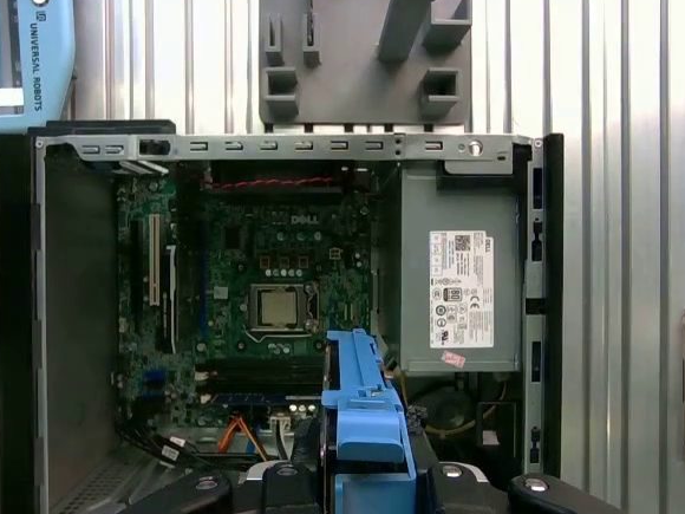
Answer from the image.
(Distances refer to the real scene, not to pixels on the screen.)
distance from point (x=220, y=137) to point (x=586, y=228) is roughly 37 cm
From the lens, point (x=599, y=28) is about 47 cm away.
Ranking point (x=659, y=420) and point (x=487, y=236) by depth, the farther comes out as point (x=659, y=420).
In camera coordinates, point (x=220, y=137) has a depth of 29 cm.
